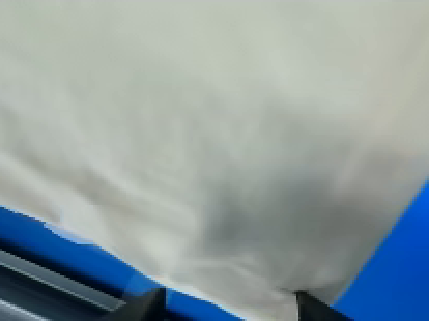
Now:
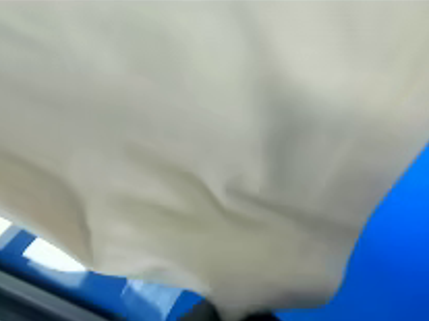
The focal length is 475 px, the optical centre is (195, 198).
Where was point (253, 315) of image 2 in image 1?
on the gripper
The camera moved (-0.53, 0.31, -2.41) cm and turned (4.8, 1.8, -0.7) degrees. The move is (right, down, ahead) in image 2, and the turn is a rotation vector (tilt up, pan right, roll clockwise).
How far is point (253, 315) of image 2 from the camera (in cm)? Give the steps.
Same point in image 1: it moves with the camera, so can't triangulate
Depth by eye ≈ 13.5 cm
